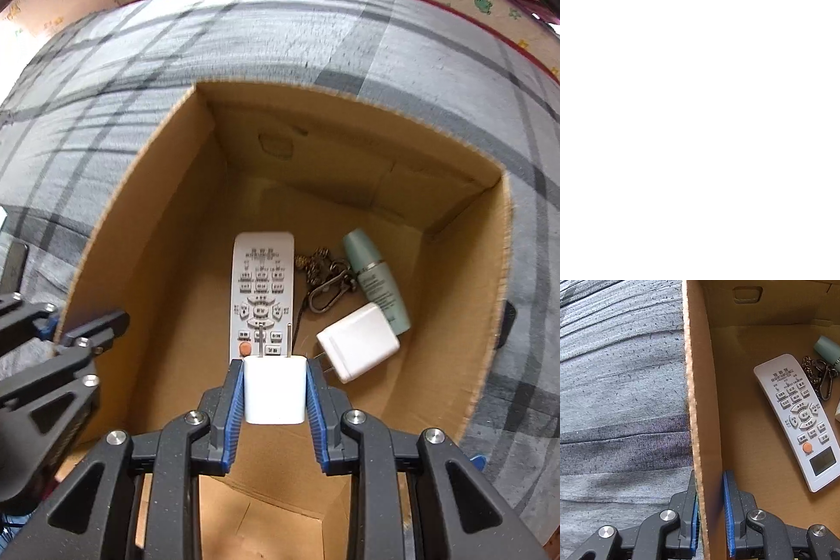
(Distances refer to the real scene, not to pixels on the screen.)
What is the distance between point x=588, y=340 and point x=609, y=304, measured point to point?
2.6in
Distance of point x=670, y=314 from the lens?
9.0in
Of the two, point x=588, y=340 and point x=694, y=329, which one is farther back?
Point x=588, y=340
Relative to point x=826, y=372, how far back does point x=609, y=304 sit?
2.4in
how far apart point x=633, y=520 and point x=588, y=420
5.0in
Say the depth of point x=588, y=420.
8.5in
Tell me the distance from the viewpoint to point x=633, y=520.
7.4in
